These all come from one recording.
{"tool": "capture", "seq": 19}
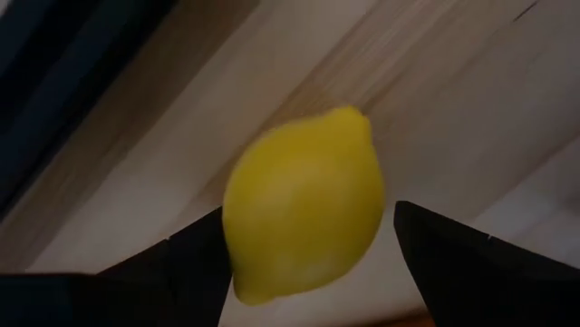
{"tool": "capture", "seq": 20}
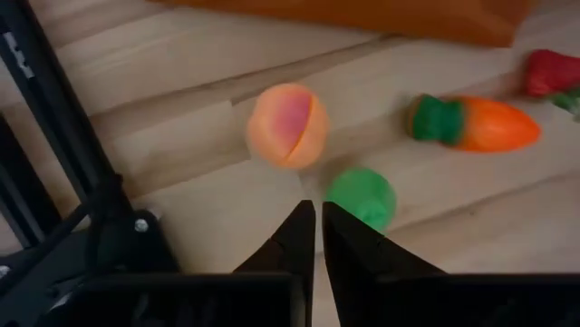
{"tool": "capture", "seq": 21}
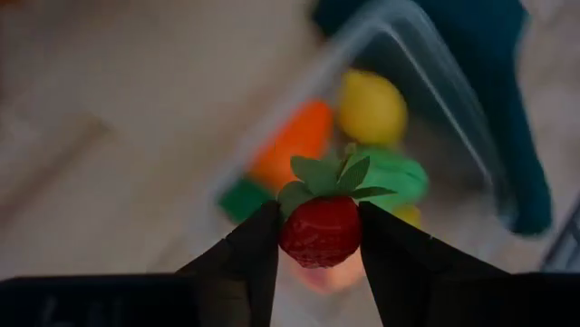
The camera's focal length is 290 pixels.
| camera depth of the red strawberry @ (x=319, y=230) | 92 millimetres |
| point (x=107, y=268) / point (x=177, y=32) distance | 147 millimetres |
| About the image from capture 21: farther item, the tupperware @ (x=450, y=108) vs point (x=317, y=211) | the tupperware @ (x=450, y=108) |
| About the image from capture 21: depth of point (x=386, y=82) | 190 millimetres |
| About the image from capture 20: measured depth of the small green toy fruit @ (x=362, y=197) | 191 millimetres |
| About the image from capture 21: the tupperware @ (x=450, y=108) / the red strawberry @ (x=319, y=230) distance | 154 millimetres |
